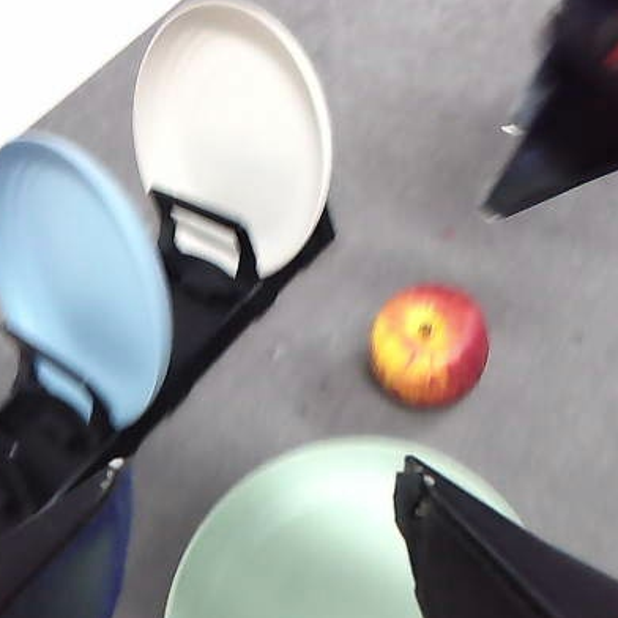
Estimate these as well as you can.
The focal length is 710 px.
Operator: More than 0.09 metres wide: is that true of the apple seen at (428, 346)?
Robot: No
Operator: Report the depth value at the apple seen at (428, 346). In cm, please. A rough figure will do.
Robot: 42
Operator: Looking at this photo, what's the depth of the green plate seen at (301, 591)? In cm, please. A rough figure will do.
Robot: 41
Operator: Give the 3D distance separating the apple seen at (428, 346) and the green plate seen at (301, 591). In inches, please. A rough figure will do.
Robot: 6
